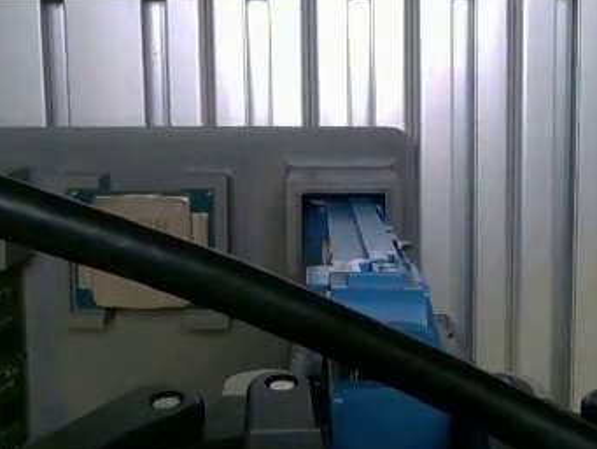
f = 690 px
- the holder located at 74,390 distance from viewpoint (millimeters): 279
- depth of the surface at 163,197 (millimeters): 250
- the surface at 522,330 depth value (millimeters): 277
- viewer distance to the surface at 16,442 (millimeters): 275
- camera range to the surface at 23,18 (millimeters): 260
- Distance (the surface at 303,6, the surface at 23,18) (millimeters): 108
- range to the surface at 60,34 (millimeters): 264
